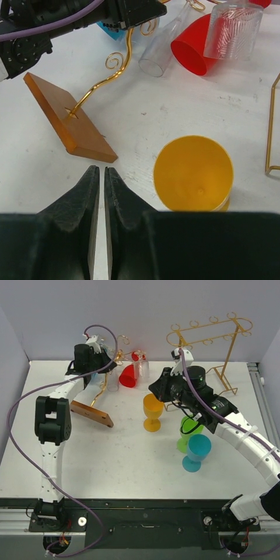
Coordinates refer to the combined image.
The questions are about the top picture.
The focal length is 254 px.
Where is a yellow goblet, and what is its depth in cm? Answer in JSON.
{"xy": [193, 173], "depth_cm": 31.7}
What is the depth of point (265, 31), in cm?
45.0
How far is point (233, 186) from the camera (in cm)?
38.8
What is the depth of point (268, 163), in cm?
37.7
